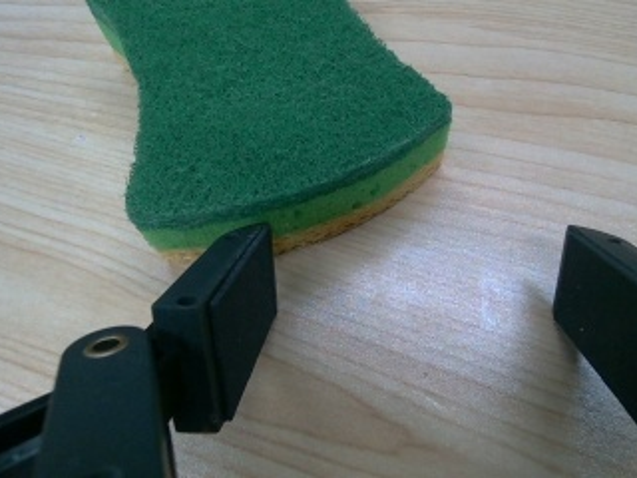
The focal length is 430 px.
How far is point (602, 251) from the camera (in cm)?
7.9
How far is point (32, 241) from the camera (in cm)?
11.5
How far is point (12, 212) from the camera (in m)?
0.12
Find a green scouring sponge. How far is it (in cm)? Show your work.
Pixel: (293, 134)
Endpoints: (140, 127), (446, 127)
Apparent size = 446 - 140 = 306 px
True size ≈ 7.2 cm
Depth = focal length · true size / apparent size = 430 · 7.2 / 306 = 10.1 cm
